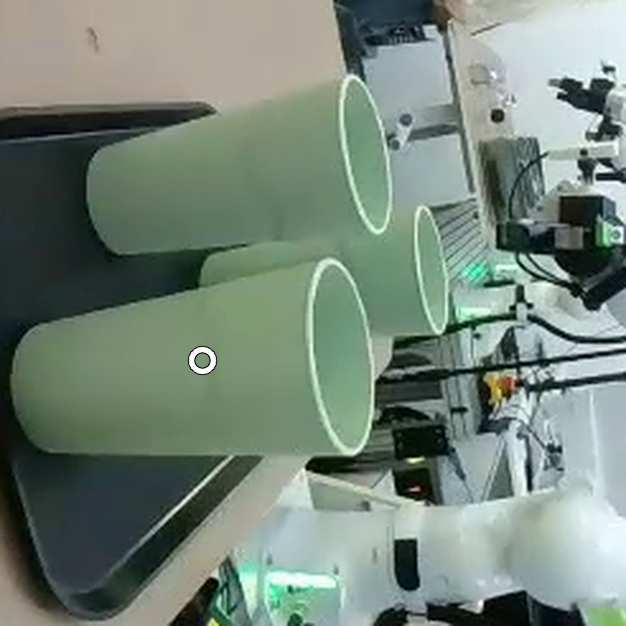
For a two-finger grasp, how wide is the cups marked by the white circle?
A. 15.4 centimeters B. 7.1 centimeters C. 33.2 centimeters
B.

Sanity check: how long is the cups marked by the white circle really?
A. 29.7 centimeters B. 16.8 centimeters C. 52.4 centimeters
B.

